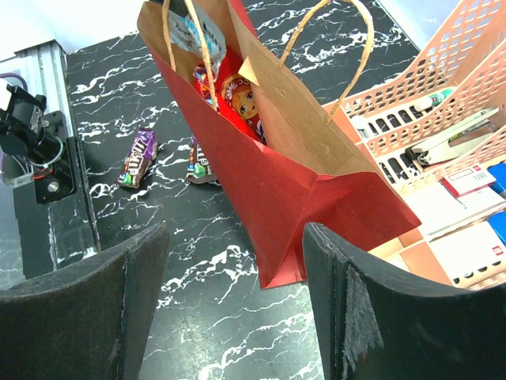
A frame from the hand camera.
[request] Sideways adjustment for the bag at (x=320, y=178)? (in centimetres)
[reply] 6.5 centimetres to the right
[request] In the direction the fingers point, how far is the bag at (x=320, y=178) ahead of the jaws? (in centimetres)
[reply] around 9.0 centimetres
